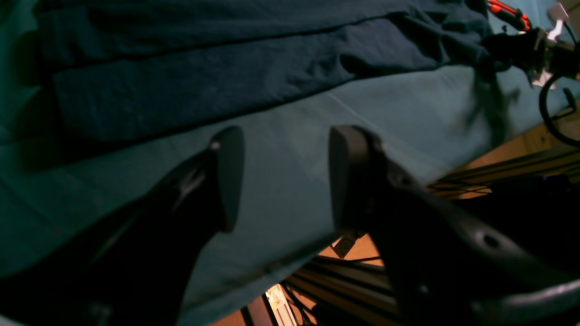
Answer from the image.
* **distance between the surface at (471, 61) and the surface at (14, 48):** 605 mm
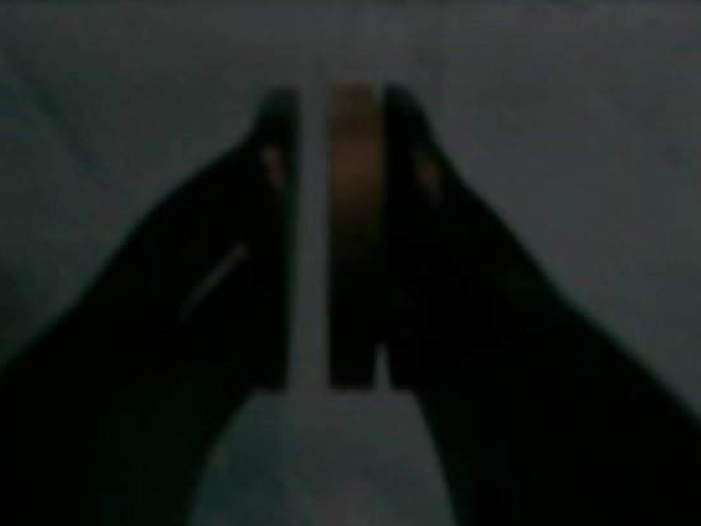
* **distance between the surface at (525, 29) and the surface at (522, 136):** 27 mm
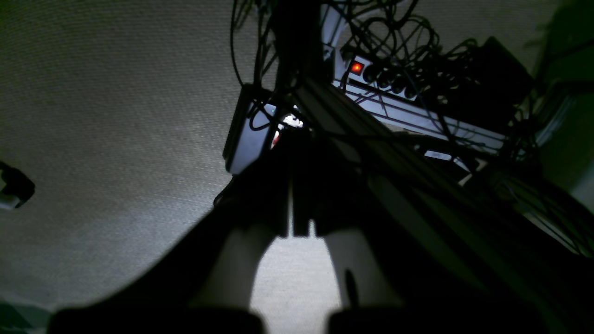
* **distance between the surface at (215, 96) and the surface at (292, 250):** 588 mm
